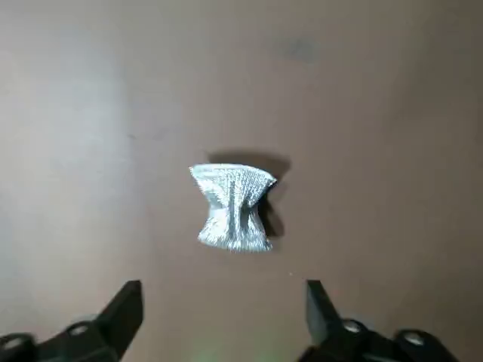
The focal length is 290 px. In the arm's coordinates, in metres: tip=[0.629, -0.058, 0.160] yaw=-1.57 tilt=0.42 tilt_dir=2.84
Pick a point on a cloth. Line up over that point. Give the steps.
Cloth: pixel (233, 204)
Spot straight below the gripper: (255, 158)
Gap right in the image ≈ -0.019 m
Gap up in the image ≈ -0.043 m
Image right, in the arm's axes = (cos(yaw), sin(yaw)) = (cos(-1.57), sin(-1.57)) = (0.001, -1.000)
Image up, in the arm's axes = (-sin(yaw), cos(yaw)) = (1.000, 0.001)
Move = gap right × image right + gap up × image up = -0.019 × (0.001, -1.000) + (-0.043) × (1.000, 0.001) = (-0.043, 0.019) m
Goal = tip + move = (0.629, -0.058) + (-0.043, 0.019) = (0.586, -0.039) m
Distance to move = √((-0.043)² + 0.019²) = 0.047 m
Lined up to begin with (within 0.02 m)? 0.047 ≥ 0.02, so no
